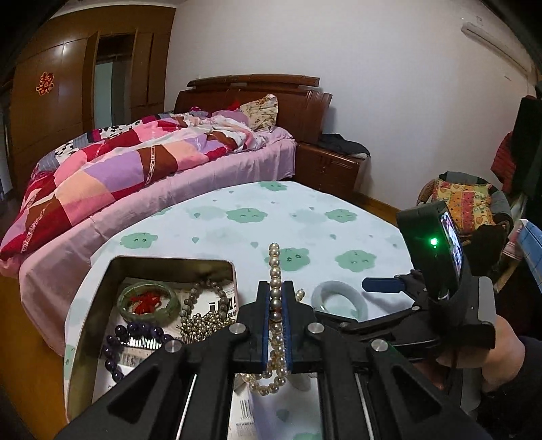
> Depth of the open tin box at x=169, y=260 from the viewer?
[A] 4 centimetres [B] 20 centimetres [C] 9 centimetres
B
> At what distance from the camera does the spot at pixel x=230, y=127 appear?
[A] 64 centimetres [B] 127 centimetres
B
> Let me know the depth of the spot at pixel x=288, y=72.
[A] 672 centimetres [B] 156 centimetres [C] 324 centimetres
B
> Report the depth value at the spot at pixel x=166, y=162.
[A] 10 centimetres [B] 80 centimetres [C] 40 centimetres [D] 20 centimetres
B
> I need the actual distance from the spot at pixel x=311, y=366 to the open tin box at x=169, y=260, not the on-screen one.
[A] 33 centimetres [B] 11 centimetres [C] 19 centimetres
C
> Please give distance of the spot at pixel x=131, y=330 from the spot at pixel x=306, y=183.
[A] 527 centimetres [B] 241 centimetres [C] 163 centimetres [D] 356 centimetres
C
